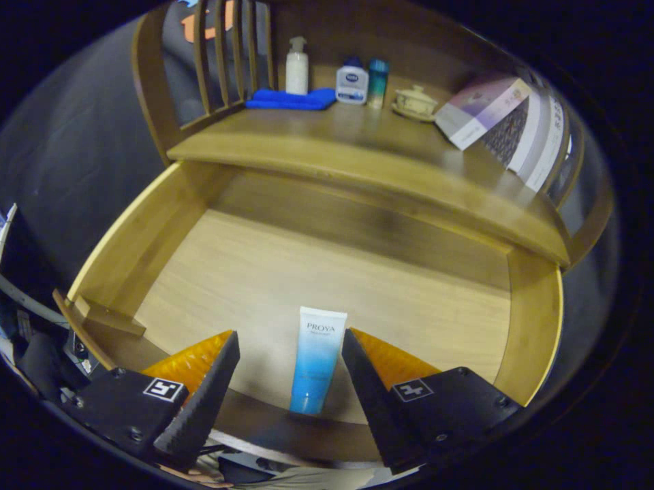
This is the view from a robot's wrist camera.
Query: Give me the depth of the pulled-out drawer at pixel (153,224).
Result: Its depth is about 18.8 centimeters.
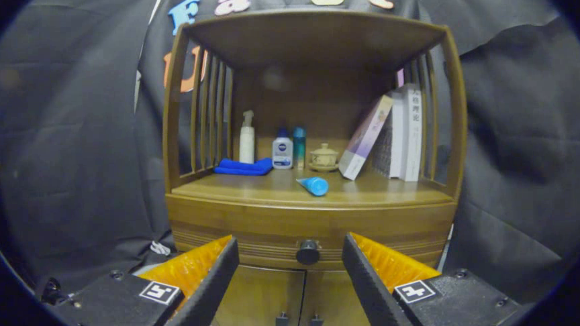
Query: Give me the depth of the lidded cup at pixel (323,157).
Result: Its depth is about 57.7 centimeters.
